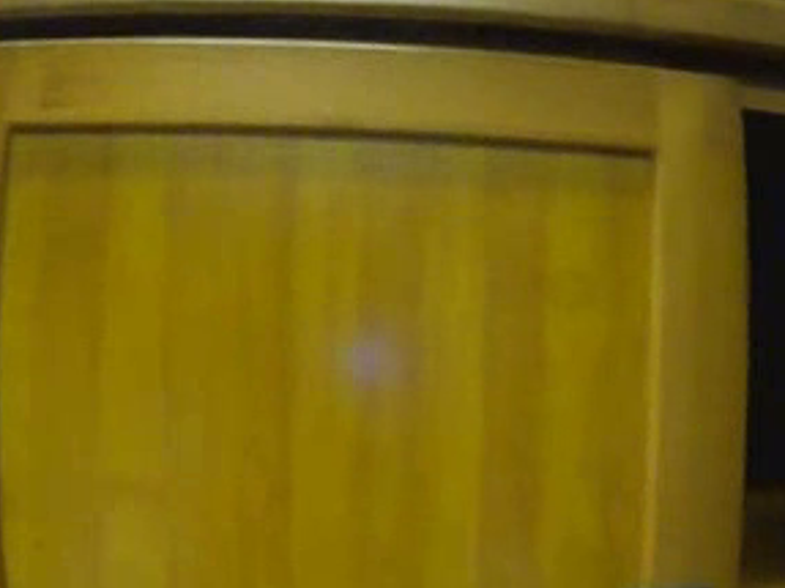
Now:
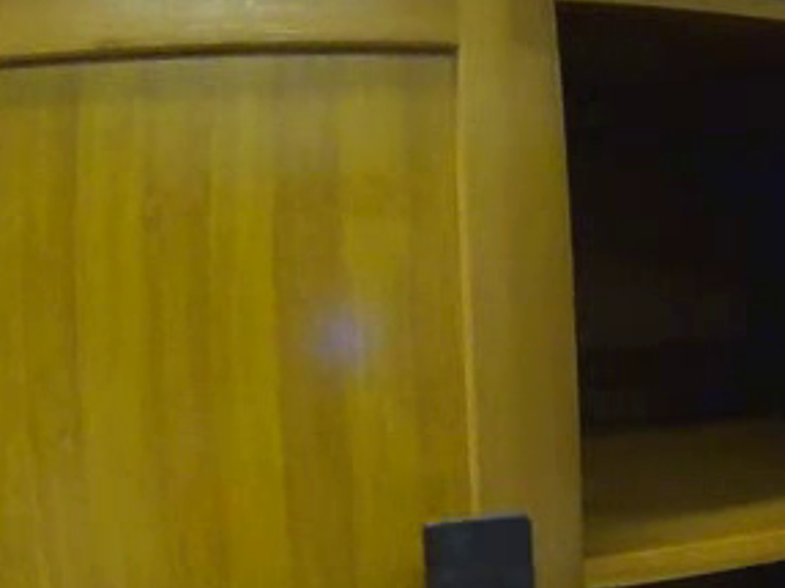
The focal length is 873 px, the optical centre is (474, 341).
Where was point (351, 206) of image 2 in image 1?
[557, 297]
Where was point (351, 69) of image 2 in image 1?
[558, 166]
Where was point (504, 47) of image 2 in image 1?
[698, 154]
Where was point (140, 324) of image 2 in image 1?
[353, 398]
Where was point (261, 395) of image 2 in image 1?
[463, 469]
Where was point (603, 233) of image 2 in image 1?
hidden
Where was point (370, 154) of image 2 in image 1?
[574, 249]
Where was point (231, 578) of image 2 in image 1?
out of view
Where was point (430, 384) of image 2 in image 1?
[616, 464]
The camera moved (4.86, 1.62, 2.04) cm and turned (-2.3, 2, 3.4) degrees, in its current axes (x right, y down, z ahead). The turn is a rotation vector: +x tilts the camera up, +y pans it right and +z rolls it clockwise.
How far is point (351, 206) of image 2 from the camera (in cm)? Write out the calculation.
Same point in image 1: (557, 297)
Lens distortion: too large to triangulate
Depth by eye ≈ 24.0 cm
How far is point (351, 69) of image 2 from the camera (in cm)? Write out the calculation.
Same point in image 1: (558, 166)
Lens distortion: too large to triangulate
Depth by eye ≈ 23.8 cm
